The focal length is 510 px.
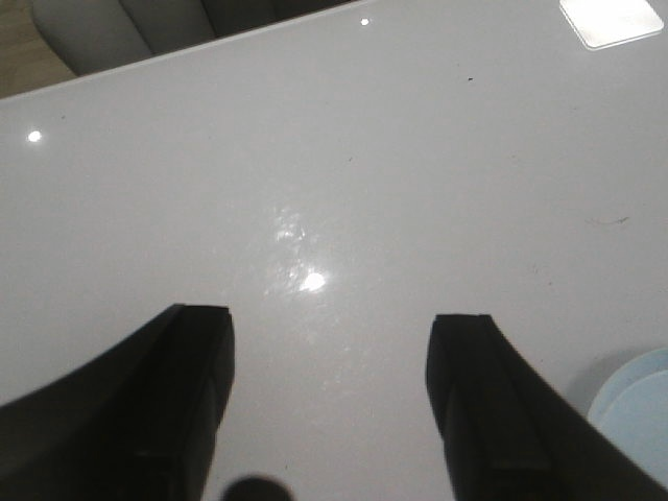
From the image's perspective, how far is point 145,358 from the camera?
0.296 ft

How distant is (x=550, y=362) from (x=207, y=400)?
14.79 inches

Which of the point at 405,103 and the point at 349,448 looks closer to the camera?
the point at 349,448

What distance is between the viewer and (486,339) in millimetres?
103

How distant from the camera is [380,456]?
1.285ft

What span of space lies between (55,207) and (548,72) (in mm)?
562

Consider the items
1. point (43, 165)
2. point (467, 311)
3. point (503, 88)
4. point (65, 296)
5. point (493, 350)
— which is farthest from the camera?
point (43, 165)

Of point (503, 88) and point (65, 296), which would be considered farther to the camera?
point (503, 88)

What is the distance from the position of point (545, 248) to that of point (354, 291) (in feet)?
0.568

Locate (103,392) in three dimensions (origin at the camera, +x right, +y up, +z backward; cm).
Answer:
(-3.5, -2.5, -7.9)

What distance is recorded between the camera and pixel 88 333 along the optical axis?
489 mm

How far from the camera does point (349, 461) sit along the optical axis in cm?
39.4

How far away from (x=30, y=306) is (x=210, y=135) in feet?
0.844

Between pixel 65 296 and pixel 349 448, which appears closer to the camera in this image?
pixel 349 448

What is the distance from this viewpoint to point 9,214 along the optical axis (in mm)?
584

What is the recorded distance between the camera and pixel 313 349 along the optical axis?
44.3 cm

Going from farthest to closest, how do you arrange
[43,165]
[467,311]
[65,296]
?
[43,165], [65,296], [467,311]

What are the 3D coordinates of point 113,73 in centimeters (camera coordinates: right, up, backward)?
(-29.3, 20.3, -68.2)

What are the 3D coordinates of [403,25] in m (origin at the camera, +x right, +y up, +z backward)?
(0.084, 0.249, -0.634)

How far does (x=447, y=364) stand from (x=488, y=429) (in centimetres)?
1.9

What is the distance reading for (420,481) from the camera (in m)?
0.379

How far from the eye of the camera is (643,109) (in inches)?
20.16
